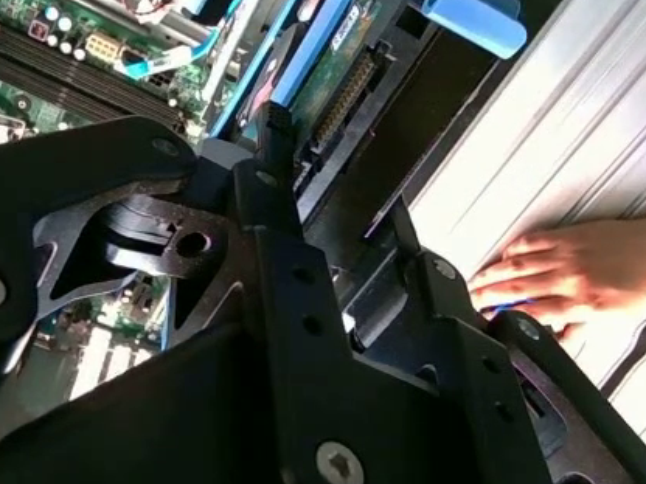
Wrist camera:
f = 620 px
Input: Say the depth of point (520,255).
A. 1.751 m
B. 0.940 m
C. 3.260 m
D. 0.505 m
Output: D. 0.505 m
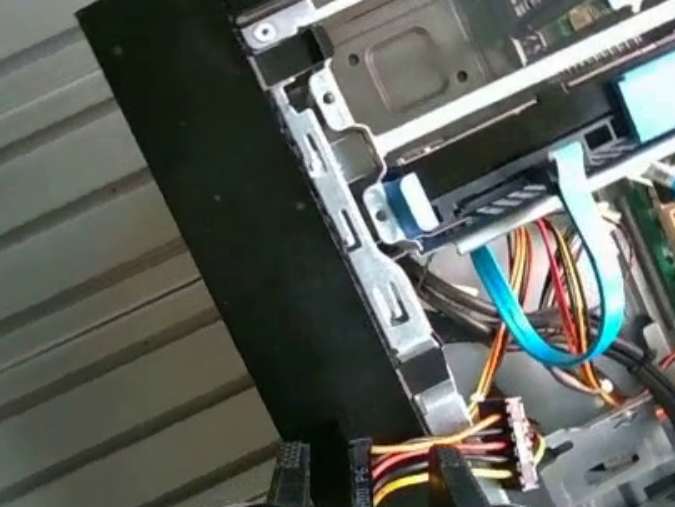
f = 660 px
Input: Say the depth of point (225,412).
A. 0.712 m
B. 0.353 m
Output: B. 0.353 m
